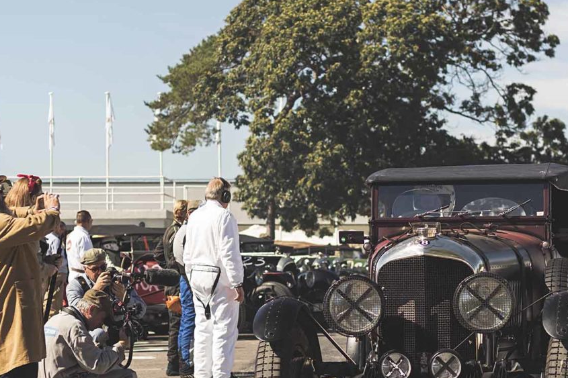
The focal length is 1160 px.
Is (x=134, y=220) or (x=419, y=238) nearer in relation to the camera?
(x=419, y=238)

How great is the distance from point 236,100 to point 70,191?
648 inches

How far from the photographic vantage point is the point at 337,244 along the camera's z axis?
5604cm

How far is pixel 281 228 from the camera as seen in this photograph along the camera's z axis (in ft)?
148

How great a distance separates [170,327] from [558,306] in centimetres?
683

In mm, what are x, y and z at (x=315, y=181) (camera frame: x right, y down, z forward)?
(1061, -248, 38903)

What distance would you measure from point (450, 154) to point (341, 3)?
6.41m

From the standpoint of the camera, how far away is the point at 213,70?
44370 millimetres

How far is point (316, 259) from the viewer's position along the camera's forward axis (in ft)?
105

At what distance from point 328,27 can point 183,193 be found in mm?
16309

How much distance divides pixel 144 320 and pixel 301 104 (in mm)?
21739

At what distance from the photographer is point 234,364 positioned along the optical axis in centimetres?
1444

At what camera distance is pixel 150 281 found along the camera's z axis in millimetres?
12951

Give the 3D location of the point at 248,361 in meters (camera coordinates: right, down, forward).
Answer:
(-0.46, 2.22, 14.86)

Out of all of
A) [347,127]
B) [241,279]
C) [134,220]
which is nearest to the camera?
[241,279]

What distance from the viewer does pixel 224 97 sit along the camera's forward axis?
43.1 m

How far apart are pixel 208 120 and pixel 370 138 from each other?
12.9m

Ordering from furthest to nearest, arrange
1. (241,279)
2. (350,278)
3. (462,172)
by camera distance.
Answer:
(241,279) > (462,172) > (350,278)

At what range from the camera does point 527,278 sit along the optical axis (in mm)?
7263

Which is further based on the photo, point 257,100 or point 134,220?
point 134,220

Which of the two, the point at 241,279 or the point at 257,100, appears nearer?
the point at 241,279

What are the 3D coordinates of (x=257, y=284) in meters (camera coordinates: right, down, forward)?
(-0.43, 1.53, 18.61)

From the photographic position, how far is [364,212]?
42.2 metres
